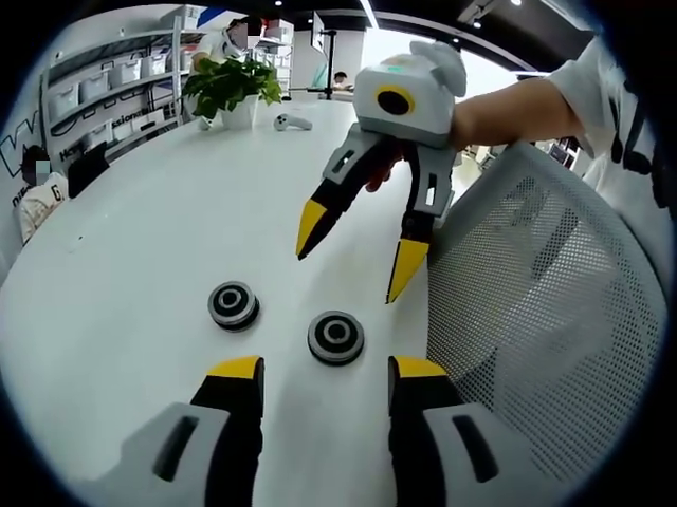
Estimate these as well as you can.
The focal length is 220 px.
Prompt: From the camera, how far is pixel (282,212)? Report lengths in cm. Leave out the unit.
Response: 29.0

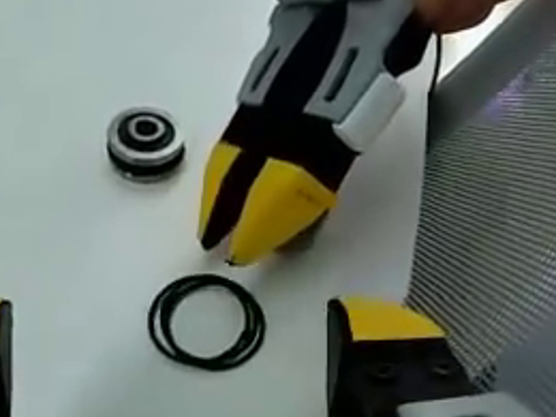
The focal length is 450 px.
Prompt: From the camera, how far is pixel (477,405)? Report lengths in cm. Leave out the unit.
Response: 7.3

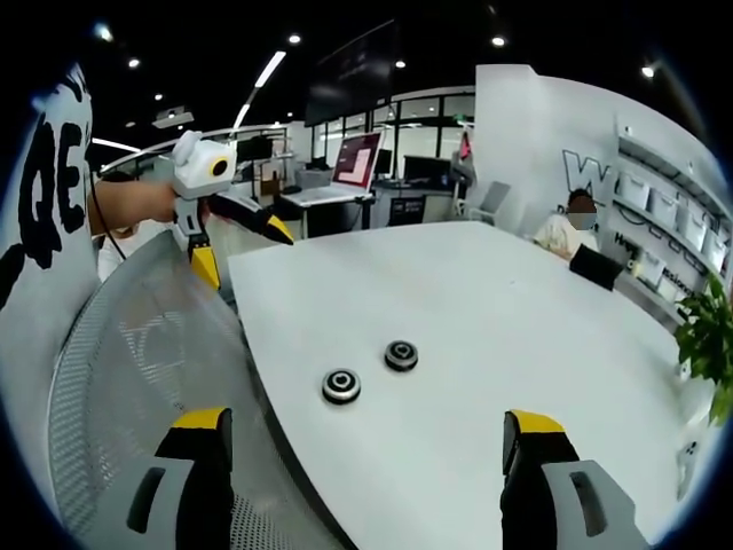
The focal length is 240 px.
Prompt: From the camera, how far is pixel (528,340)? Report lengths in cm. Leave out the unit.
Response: 35.4

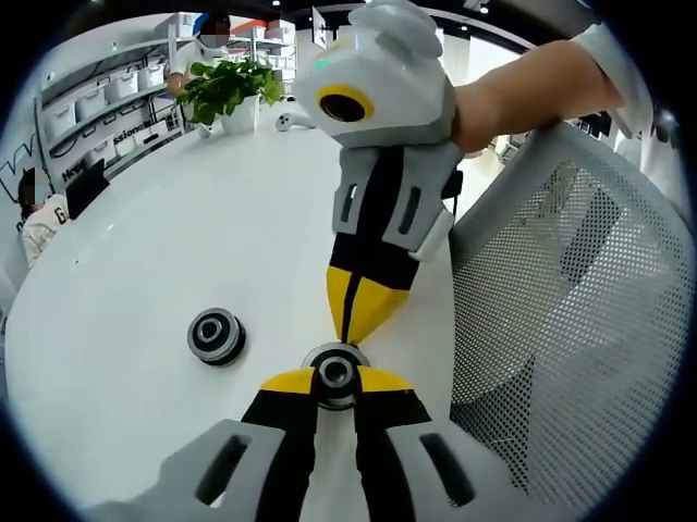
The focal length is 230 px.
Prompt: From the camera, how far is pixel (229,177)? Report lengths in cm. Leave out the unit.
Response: 35.3

